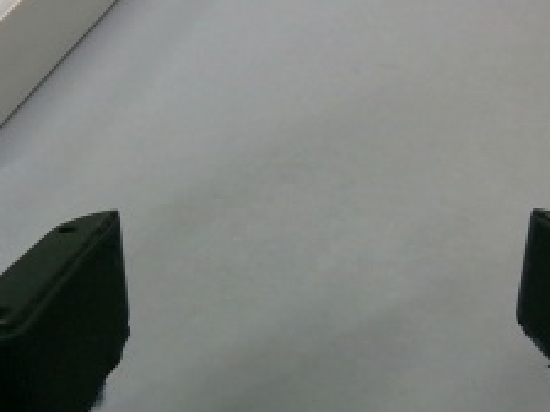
From where this photo was taken, how far away is point 534,96? 168 mm
What's the spatial distance between point 450,300 and point 60,194? 115 mm
Quick one: point 99,185 nearer the lens than point 450,300? Nope
